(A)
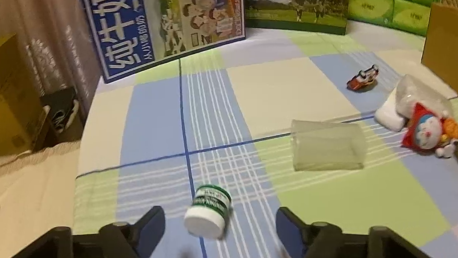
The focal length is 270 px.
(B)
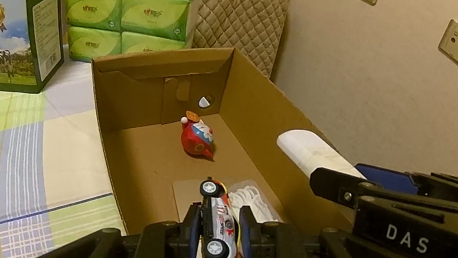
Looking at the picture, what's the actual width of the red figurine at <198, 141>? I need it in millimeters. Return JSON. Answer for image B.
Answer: {"value_mm": 45}
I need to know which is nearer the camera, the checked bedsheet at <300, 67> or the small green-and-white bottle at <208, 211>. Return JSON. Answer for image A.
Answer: {"value": "small green-and-white bottle"}
